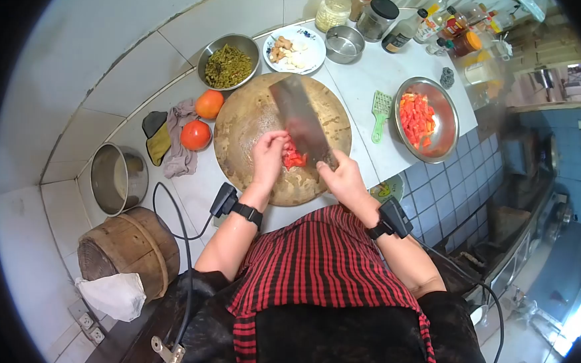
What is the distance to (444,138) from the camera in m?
0.57

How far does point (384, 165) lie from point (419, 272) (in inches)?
14.84

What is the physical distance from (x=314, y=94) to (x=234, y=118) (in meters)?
0.23

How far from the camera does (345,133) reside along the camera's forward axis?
0.53m

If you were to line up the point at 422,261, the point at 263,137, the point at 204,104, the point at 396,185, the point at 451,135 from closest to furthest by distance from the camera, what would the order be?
the point at 422,261 → the point at 263,137 → the point at 204,104 → the point at 451,135 → the point at 396,185

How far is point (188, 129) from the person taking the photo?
512 millimetres

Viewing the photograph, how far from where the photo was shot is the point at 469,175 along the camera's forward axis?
55.71 inches

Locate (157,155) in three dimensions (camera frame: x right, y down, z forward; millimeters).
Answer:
(-430, -85, 555)

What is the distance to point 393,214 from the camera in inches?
12.00

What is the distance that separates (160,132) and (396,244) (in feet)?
2.31

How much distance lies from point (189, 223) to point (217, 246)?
32.7 cm

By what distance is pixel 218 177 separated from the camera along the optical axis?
1.897ft

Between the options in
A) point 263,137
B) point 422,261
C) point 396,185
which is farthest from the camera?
point 396,185

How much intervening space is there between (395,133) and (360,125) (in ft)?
0.42

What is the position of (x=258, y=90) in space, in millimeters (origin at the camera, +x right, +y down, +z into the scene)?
(-92, -251, 518)

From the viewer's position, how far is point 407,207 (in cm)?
140.7

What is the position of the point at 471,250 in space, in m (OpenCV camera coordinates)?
(2.003, 0.765, 1.501)

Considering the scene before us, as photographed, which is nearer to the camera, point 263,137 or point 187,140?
point 263,137

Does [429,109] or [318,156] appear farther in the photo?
[429,109]

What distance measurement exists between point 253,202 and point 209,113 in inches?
11.87

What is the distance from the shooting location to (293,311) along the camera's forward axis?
0.17 metres

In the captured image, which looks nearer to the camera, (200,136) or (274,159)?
(274,159)

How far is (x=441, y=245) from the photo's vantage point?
1453mm
